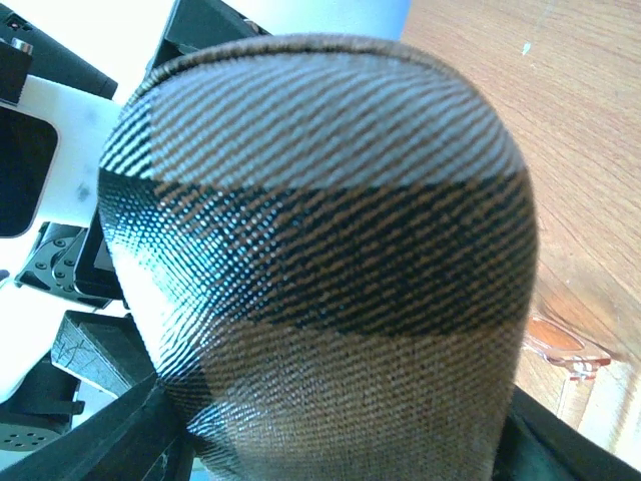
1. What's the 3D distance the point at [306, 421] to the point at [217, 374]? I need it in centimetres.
around 1.6 cm
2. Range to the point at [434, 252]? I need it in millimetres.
around 51 mm
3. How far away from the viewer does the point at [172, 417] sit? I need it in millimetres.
around 80 mm
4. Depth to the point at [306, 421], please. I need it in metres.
around 0.062 m
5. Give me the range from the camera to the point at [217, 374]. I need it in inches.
around 2.4 in
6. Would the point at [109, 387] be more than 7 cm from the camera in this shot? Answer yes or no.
yes
